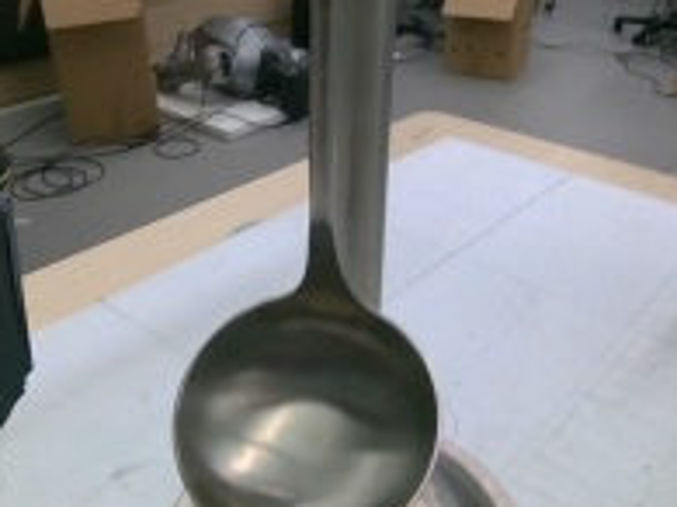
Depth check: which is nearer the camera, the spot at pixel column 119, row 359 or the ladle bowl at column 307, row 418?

ladle bowl at column 307, row 418

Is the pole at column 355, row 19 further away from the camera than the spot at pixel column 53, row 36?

no

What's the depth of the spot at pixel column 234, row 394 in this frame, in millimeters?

207

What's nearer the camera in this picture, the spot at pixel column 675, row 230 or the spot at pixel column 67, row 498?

spot at pixel column 67, row 498

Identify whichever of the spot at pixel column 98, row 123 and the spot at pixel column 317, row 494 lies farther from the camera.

spot at pixel column 98, row 123

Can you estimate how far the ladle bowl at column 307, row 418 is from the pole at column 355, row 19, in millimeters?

108

